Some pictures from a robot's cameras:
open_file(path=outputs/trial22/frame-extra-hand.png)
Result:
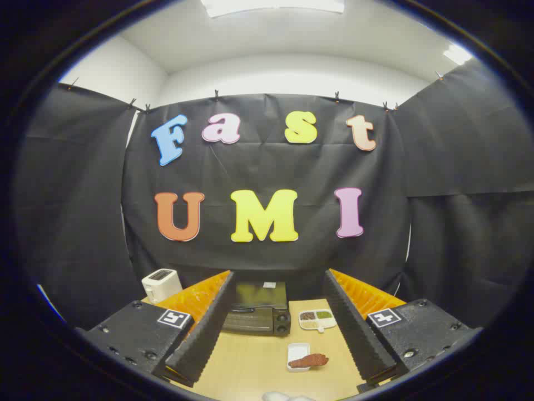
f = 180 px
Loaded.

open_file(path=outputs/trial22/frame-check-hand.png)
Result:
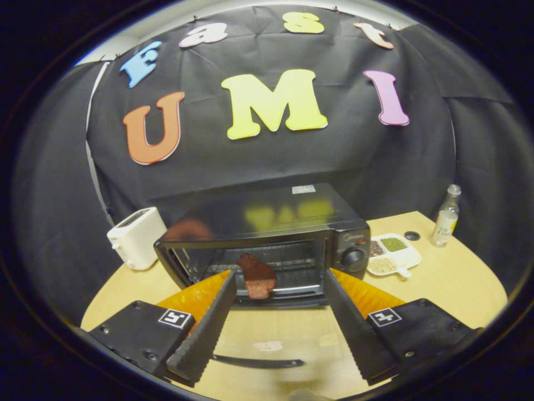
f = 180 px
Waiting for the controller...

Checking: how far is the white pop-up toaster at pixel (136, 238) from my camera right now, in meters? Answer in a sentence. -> The depth at the white pop-up toaster at pixel (136, 238) is 0.414 metres.
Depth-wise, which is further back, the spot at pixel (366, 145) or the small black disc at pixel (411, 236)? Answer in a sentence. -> Looking at the spot at pixel (366, 145) and the small black disc at pixel (411, 236), the one further back is the spot at pixel (366, 145).
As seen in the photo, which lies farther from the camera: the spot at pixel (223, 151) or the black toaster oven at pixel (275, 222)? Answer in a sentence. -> Of the spot at pixel (223, 151) and the black toaster oven at pixel (275, 222), the more remote from the camera is the spot at pixel (223, 151).
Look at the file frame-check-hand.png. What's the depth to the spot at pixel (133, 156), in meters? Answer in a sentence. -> The spot at pixel (133, 156) has a depth from the camera of 0.565 metres.
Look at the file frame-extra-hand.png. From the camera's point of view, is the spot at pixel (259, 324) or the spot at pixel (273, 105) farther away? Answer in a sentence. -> Measured from the camera, the farther of the spot at pixel (273, 105) and the spot at pixel (259, 324) is the spot at pixel (273, 105).
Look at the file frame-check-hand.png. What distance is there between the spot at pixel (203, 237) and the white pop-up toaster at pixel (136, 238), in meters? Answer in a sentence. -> The actual distance between the spot at pixel (203, 237) and the white pop-up toaster at pixel (136, 238) is close to 0.353 metres.
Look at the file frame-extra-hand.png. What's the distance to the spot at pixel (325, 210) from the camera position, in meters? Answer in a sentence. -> The distance between the lens and the spot at pixel (325, 210) is 0.888 metres.
